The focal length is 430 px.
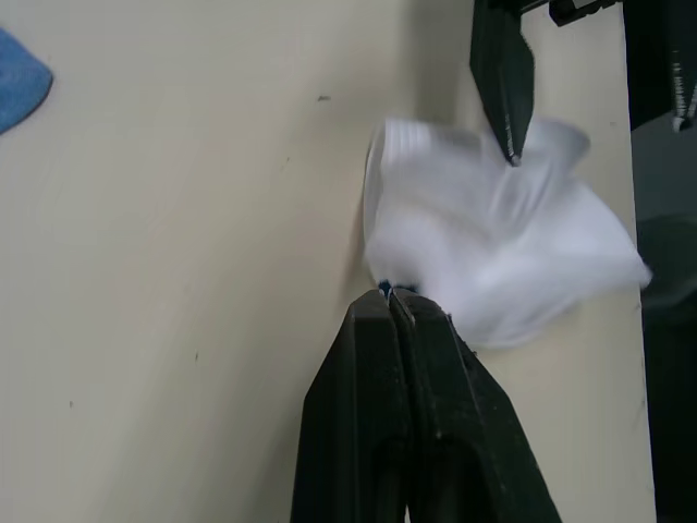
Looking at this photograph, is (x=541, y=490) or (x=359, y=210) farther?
(x=359, y=210)

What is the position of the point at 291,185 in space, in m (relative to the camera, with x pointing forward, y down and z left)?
(0.202, -0.034, 0.026)

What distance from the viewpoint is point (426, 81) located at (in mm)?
240

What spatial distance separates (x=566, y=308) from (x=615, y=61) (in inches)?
7.20

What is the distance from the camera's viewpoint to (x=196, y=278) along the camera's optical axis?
0.584 ft

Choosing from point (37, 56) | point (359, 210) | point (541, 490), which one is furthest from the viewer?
point (37, 56)

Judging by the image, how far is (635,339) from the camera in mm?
167

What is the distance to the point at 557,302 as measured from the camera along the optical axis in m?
0.150

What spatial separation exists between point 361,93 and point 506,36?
101 millimetres

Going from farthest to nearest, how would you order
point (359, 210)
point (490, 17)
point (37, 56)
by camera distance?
point (37, 56) → point (359, 210) → point (490, 17)

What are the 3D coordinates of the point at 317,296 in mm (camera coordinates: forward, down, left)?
(172, 15, 12)

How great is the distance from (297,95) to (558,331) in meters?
0.173

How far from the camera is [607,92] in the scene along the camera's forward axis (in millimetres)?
244

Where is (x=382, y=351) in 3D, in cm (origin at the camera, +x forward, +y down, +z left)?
(6.8, 1.4, -0.6)

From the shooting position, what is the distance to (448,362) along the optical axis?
2.61 inches

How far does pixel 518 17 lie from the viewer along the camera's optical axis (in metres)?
0.155

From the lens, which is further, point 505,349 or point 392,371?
point 505,349

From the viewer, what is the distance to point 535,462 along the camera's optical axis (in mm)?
57

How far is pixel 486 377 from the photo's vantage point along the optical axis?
6.7cm

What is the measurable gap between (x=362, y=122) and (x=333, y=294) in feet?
0.329

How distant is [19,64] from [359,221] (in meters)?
0.214
